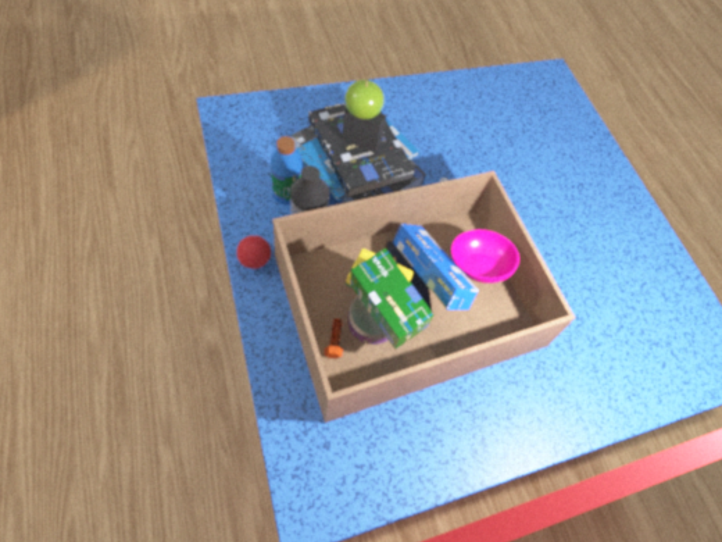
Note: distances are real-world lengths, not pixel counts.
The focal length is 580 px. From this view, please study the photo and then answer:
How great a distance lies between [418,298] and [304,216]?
9.19 inches

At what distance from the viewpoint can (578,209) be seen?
1.140 m

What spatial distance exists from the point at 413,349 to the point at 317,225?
260 millimetres

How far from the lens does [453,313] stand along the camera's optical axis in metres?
1.000

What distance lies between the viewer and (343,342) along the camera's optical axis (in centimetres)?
95.9

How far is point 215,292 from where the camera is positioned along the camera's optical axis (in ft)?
5.664

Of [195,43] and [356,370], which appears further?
[195,43]

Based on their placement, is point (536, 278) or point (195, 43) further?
point (195, 43)

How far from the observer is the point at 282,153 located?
0.970m

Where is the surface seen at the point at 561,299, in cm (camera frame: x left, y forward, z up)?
(-31.9, 89.7, -4.6)

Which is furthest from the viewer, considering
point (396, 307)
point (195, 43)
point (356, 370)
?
point (195, 43)

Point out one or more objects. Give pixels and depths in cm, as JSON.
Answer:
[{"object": "bolt", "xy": [335, 341], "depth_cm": 93.8}, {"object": "book", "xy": [357, 160], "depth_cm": 106.0}, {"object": "bottle", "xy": [285, 170], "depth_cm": 99.1}]

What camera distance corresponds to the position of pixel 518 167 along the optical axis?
1.179 metres

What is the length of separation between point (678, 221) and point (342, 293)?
1580mm

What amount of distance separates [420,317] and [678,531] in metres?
1.190

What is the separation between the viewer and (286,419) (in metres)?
0.897

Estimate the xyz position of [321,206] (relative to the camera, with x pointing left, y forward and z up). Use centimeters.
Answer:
(6.5, 96.3, 10.8)

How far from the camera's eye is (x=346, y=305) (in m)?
0.991
